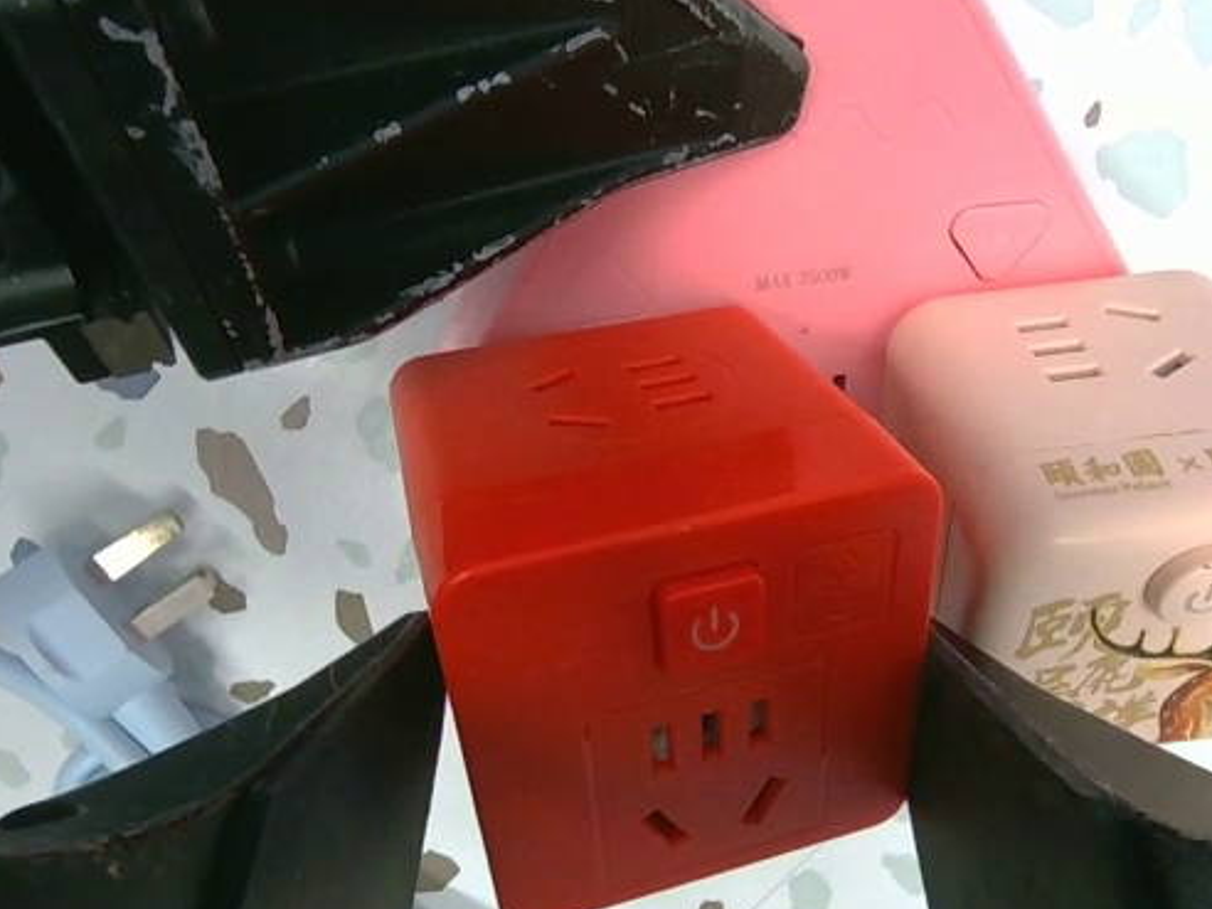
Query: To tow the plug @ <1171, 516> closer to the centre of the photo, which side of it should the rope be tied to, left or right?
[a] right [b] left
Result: b
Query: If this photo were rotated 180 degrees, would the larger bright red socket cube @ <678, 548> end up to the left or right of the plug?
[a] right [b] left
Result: a
